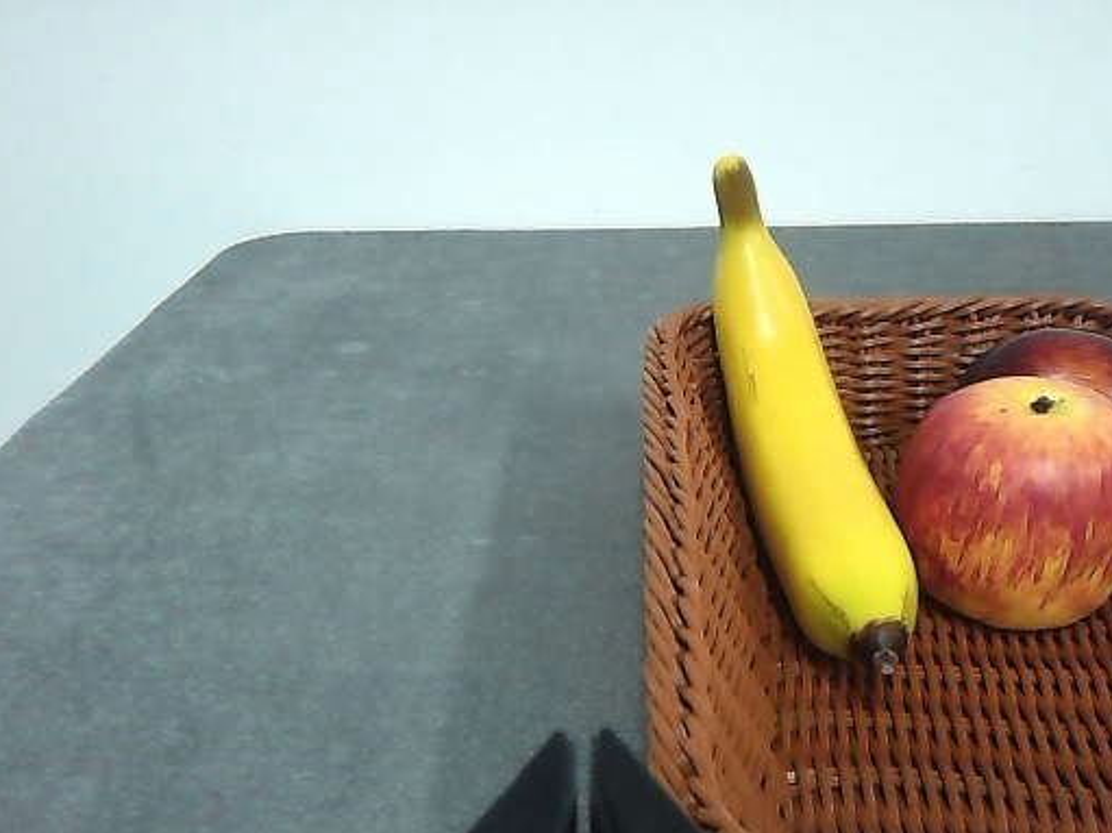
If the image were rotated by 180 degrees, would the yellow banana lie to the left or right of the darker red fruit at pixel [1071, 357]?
Right.

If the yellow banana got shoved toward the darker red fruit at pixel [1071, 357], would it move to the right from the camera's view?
Yes.

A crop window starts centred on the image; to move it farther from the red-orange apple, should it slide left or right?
Left.

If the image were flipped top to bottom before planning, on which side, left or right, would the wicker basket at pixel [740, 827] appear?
Right.

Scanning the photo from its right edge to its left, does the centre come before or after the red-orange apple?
After.

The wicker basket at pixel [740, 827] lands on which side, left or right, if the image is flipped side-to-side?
Left.

